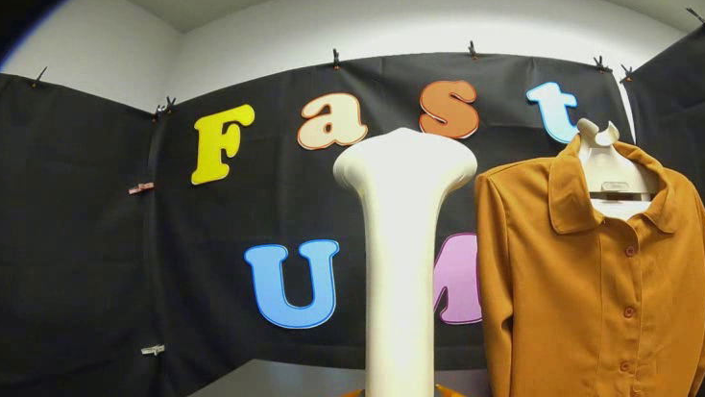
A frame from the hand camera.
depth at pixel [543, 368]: 315 millimeters
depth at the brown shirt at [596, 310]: 317 millimeters
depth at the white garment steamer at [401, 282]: 123 millimeters
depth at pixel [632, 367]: 261 millimeters
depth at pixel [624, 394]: 247 millimeters
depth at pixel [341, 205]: 1026 millimeters
